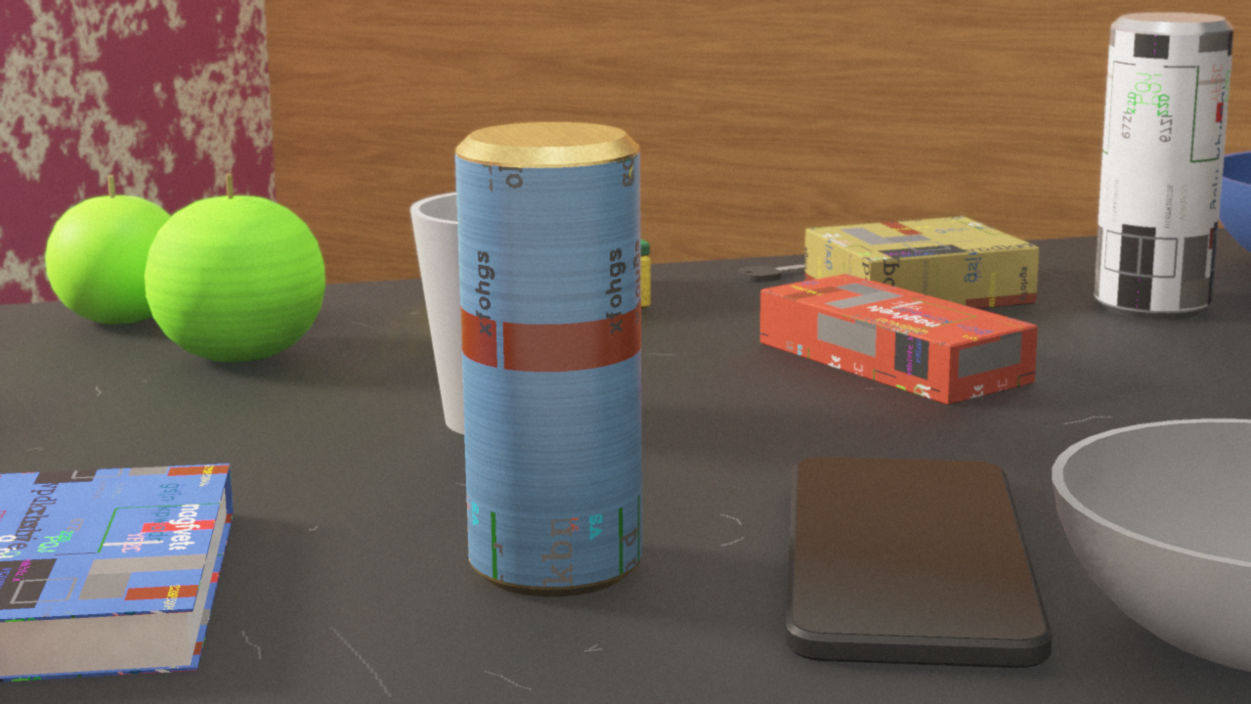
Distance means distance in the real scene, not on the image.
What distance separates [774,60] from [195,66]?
4.577 feet

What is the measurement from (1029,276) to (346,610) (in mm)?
442

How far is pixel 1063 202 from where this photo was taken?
3985 mm

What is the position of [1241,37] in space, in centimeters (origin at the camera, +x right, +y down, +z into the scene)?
(124.0, -63.2, 375.1)

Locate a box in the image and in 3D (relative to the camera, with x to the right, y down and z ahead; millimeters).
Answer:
(899, 337), at (109, -6, 743)

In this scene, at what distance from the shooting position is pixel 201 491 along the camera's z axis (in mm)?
588

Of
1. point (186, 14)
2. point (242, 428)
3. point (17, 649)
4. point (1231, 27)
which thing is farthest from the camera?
point (186, 14)

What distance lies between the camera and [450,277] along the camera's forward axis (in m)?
0.674

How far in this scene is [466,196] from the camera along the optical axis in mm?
527

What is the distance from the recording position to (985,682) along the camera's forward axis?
494 millimetres

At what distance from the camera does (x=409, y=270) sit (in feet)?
15.468

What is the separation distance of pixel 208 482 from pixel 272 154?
430.2 centimetres

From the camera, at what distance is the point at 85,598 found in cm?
50.7

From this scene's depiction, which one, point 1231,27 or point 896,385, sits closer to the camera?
point 896,385

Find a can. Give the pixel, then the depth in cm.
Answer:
(1162, 163), 82.8 cm

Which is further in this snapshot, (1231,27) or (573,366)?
(1231,27)

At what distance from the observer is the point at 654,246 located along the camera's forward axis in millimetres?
4414

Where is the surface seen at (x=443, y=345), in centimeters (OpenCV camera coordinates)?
(-6.7, -0.2, 69.0)
